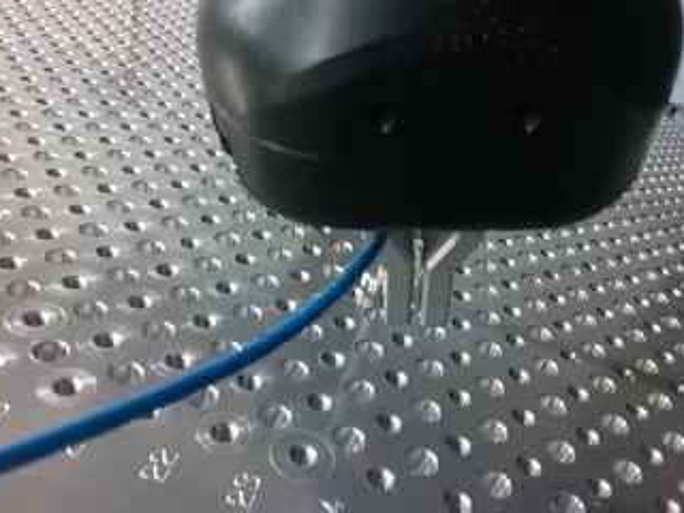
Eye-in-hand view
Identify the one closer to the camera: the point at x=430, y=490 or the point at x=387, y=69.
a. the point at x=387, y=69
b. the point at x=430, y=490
a
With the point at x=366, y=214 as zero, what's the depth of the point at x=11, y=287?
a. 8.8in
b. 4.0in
b
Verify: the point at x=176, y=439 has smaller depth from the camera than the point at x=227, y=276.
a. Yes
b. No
a
